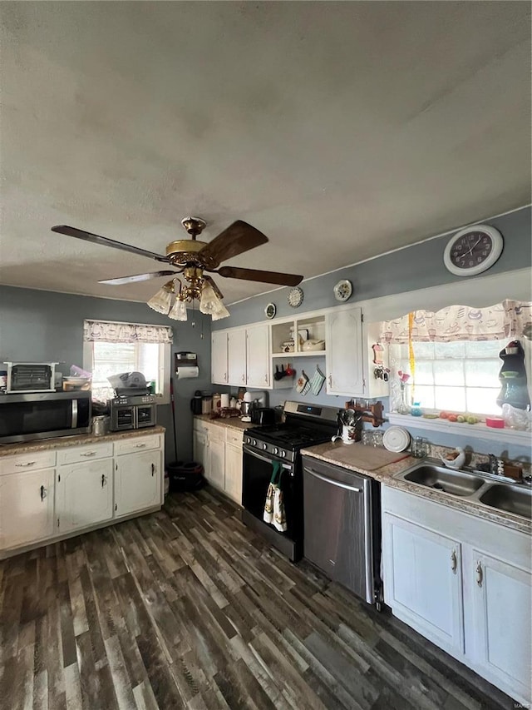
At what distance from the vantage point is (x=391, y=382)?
7.86ft

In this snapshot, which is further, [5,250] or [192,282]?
[5,250]

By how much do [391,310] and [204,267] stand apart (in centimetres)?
147

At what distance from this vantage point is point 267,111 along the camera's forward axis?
983 millimetres

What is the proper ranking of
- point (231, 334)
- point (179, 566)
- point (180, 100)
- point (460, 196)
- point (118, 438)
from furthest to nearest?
point (231, 334) → point (118, 438) → point (179, 566) → point (460, 196) → point (180, 100)

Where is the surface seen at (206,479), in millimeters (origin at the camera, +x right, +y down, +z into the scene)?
(-776, 1629, 3742)

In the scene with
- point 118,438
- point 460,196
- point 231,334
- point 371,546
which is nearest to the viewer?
point 460,196

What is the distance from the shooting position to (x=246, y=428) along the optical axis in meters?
3.12

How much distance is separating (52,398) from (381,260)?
10.5ft

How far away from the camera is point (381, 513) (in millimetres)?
1815

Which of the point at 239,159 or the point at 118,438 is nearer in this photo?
the point at 239,159

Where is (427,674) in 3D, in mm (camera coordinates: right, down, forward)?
(833, 1644, 1476)

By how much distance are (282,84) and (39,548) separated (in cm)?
368

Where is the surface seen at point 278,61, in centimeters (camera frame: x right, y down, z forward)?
(3, -84, 82)

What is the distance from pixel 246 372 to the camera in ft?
11.5

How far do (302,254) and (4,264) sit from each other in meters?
2.44

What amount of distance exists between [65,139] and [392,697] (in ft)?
9.30

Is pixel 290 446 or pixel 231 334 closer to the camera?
pixel 290 446

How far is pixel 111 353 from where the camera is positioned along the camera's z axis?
3.58 metres

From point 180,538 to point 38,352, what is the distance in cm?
244

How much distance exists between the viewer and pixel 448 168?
1.29 meters

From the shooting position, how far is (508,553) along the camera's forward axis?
1.34 metres

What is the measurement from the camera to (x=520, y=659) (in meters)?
1.30
